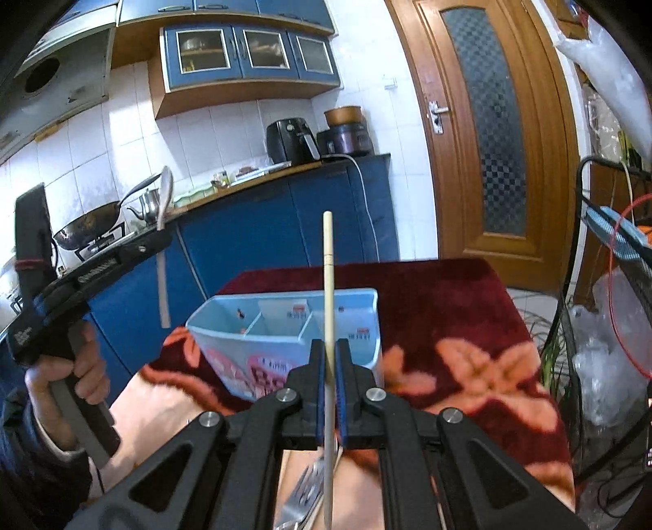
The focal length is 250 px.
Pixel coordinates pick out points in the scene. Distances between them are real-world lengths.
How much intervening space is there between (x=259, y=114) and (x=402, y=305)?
4.839ft

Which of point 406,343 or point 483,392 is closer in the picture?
point 483,392

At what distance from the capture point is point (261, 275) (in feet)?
1.837

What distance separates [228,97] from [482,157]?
4.414ft

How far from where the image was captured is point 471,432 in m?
0.055

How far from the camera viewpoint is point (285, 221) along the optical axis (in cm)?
95.6

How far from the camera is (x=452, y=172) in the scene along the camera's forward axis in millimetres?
1087

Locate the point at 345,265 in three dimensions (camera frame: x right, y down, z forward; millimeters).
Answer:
(39, -37, 511)

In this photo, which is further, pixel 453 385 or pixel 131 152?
pixel 131 152

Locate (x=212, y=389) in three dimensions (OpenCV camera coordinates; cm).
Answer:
(-14.8, 13.8, 28.0)

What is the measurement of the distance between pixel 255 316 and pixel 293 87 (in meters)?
1.461

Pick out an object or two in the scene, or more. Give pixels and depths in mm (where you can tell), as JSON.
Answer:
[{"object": "wire rack", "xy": [574, 244]}, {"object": "spoon", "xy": [164, 195], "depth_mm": 217}, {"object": "cream chopstick", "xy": [327, 285]}]

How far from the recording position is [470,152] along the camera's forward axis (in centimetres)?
97.2

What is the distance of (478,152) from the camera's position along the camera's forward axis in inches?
37.36

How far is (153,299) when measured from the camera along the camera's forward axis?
0.647 m

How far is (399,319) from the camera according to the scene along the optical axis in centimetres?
33.1

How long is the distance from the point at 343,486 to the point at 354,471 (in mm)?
17

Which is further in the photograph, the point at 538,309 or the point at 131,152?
the point at 538,309
